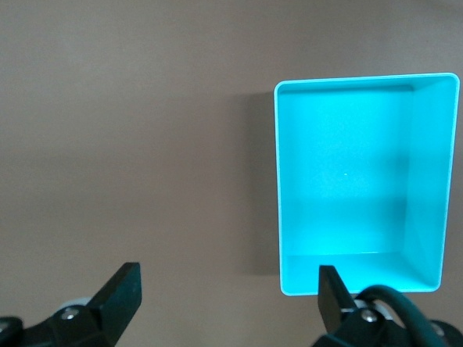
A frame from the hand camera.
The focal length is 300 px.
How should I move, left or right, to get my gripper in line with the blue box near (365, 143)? right
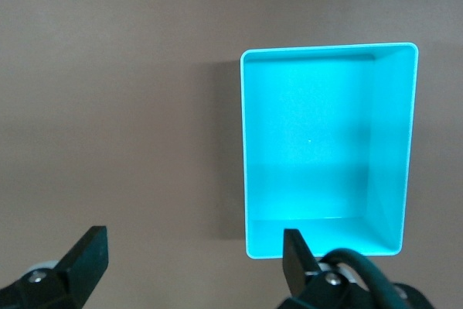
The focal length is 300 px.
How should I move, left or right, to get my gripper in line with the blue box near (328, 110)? right
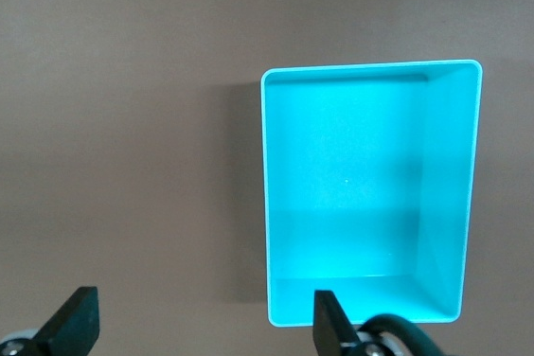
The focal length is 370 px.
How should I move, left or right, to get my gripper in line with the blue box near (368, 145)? right
